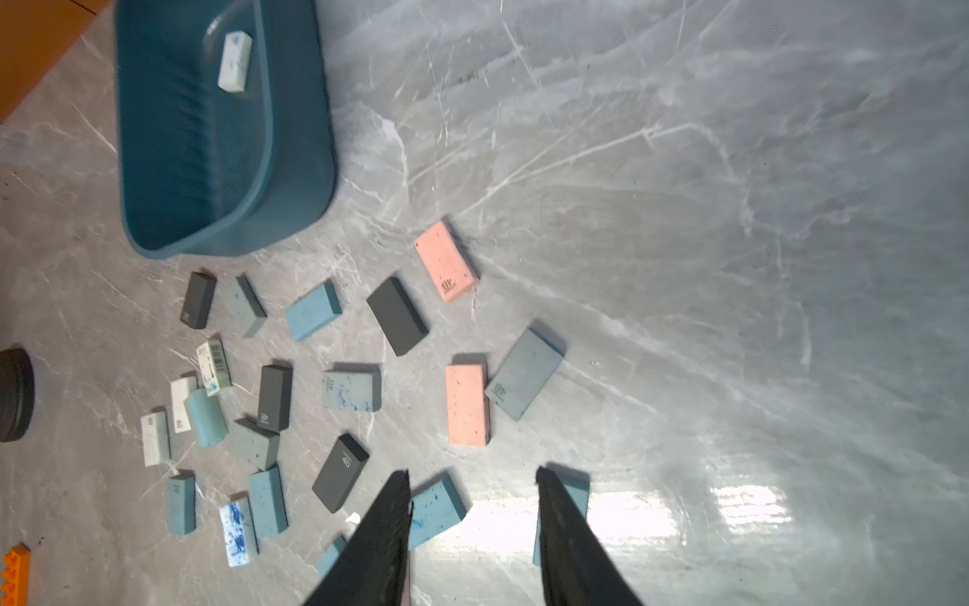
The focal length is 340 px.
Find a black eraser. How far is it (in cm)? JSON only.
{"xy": [391, 306], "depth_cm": 22.9}
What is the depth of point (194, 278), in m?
0.311
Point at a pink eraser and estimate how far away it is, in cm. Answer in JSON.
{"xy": [452, 274], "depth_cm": 21.3}
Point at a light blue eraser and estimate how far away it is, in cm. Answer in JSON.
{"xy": [314, 310], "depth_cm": 25.4}
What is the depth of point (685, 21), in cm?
17.9
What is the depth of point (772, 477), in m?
0.156
